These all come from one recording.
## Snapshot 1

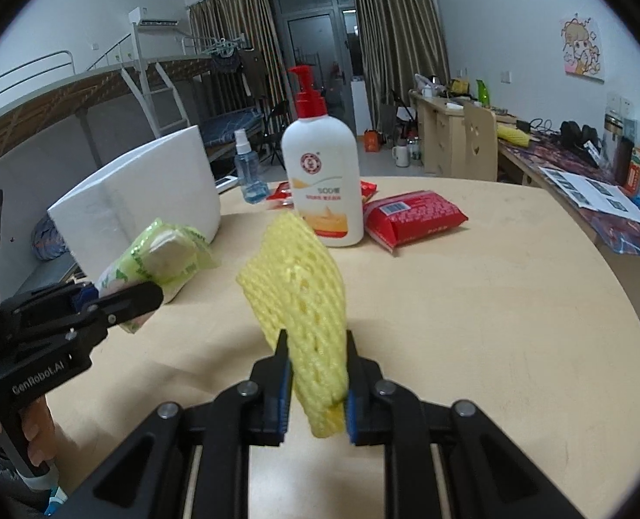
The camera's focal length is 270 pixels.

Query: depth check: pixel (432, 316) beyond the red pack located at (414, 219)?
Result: nope
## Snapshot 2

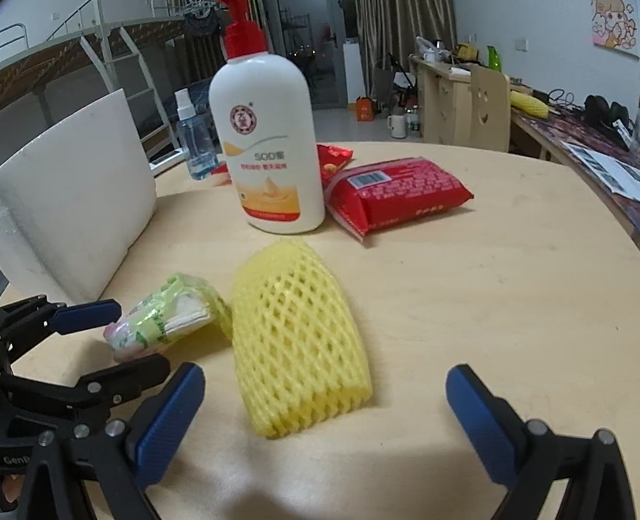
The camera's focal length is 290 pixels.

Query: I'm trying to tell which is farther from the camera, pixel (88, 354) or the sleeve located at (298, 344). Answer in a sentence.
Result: Between pixel (88, 354) and the sleeve located at (298, 344), the one lying at greater depth is pixel (88, 354).
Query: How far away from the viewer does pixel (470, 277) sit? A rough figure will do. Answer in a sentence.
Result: The distance between the lens and pixel (470, 277) is 0.19 m.
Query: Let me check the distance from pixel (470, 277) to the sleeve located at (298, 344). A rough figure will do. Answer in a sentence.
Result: The Euclidean distance from pixel (470, 277) to the sleeve located at (298, 344) measures 0.14 m.
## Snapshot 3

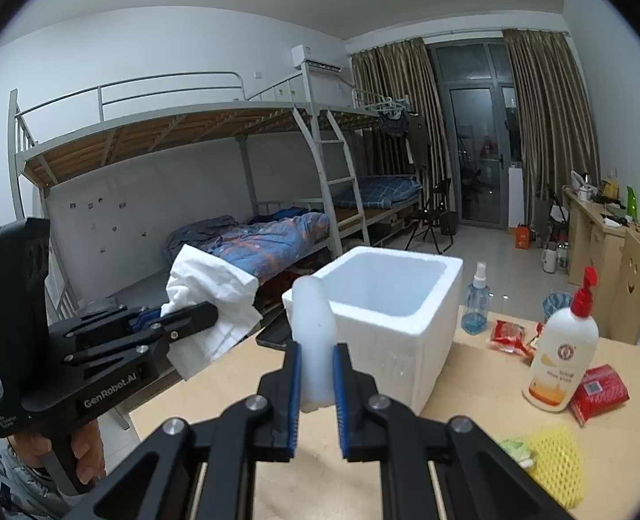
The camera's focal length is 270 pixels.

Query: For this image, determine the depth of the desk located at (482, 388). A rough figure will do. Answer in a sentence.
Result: The estimated depth of the desk located at (482, 388) from the camera is 0.31 m.
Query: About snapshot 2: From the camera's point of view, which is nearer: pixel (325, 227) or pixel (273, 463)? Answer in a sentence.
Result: Between pixel (325, 227) and pixel (273, 463), the one that comes first in depth is pixel (273, 463).
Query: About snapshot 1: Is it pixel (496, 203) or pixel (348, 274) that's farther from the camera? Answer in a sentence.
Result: Comparing pixel (496, 203) with pixel (348, 274), the object at greater depth is pixel (496, 203).
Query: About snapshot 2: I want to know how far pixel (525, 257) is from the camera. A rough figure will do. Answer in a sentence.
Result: The range from the camera to pixel (525, 257) is 0.20 m.
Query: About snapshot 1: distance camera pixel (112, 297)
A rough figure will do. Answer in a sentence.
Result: From the lens, pixel (112, 297) is about 0.12 m away.
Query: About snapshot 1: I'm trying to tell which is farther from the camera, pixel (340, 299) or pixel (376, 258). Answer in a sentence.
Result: Of the two, pixel (340, 299) and pixel (376, 258), the farther is pixel (376, 258).
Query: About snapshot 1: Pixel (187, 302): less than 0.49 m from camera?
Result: yep
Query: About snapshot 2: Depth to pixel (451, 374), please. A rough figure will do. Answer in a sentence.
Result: In camera coordinates, pixel (451, 374) has a depth of 0.10 m.
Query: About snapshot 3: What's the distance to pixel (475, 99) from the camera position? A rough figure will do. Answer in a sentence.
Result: The camera sees pixel (475, 99) at a depth of 2.70 m.
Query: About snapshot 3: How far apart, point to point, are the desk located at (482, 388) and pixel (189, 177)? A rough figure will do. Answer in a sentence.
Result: The distance from the desk located at (482, 388) to pixel (189, 177) is 2.49 m.
